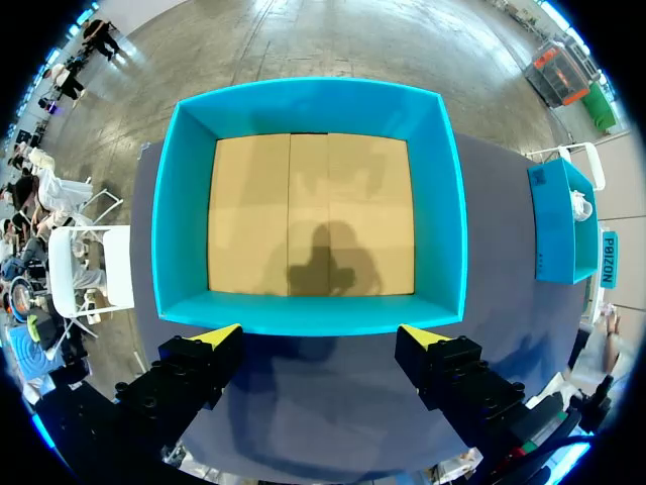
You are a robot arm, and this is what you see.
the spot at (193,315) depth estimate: 212 millimetres
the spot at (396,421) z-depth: 344 millimetres
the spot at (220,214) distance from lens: 336 millimetres
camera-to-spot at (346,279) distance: 339 millimetres
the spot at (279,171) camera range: 337 millimetres
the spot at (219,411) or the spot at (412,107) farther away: the spot at (219,411)
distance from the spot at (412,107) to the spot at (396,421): 608 millimetres
